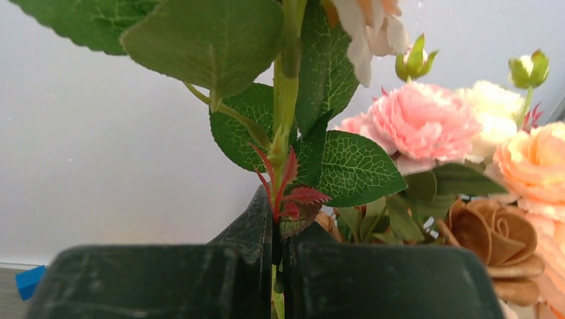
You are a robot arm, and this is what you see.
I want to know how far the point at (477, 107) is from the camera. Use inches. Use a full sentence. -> The point at (477, 107) appears at a camera distance of 10.1 in.
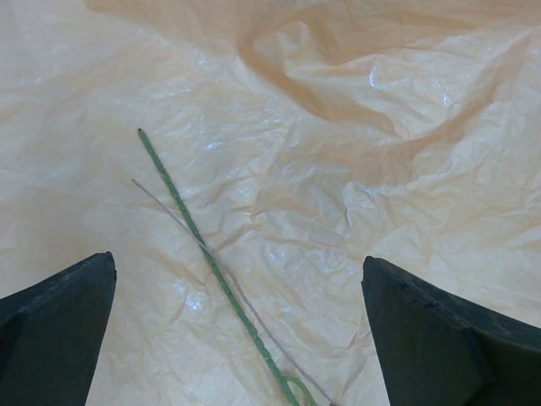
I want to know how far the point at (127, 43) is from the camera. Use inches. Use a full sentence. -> The point at (127, 43) appears at a camera distance of 13.8 in.
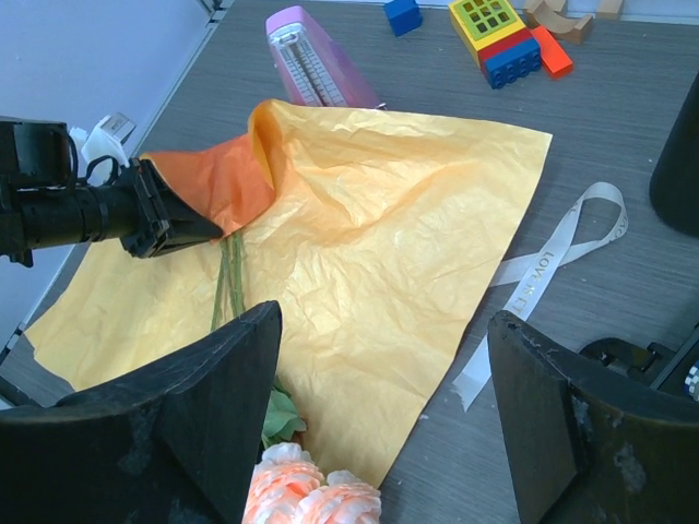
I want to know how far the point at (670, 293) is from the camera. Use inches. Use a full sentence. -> The point at (670, 293) appears at a camera distance of 15.9 in.
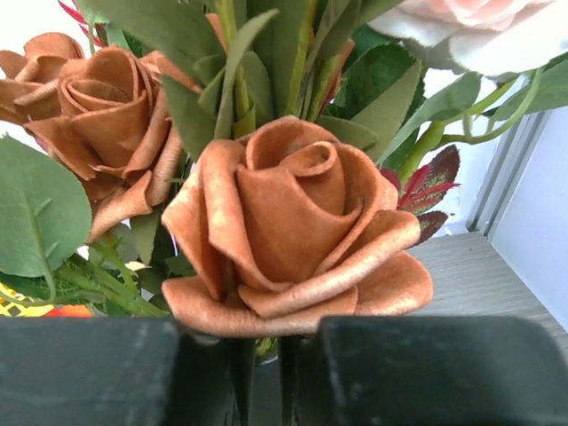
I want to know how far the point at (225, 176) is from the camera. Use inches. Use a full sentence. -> The point at (225, 176) appears at a camera distance of 2.6 in.
